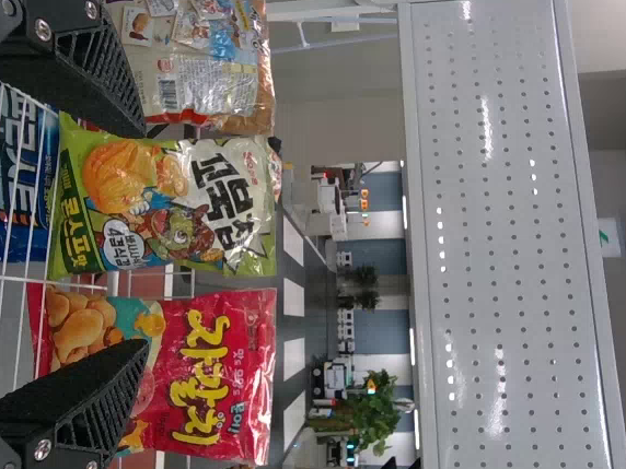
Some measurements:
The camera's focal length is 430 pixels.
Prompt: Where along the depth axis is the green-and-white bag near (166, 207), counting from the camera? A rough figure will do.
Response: Estimated at 429 mm.

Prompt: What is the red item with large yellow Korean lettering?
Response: A bag of snacks.

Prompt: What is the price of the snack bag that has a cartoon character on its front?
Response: The photo does not show its price.

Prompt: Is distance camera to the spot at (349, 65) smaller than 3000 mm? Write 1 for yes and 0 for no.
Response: 1

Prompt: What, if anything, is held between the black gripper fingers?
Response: Nothing appears to be held.

